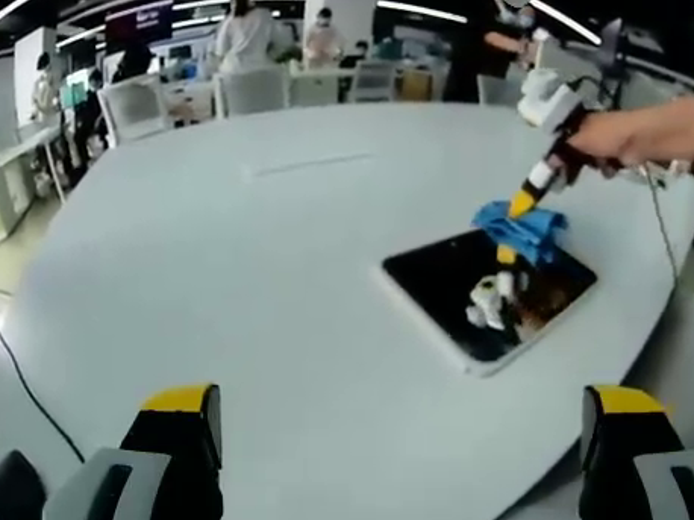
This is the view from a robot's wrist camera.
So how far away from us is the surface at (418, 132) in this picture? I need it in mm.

830

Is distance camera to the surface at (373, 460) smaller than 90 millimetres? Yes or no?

no

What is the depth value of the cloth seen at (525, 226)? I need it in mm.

363

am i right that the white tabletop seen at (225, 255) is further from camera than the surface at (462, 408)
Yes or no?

yes

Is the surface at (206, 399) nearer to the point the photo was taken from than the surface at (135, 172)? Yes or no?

yes

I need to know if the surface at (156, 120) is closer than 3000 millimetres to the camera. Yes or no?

yes

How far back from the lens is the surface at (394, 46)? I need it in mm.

3768

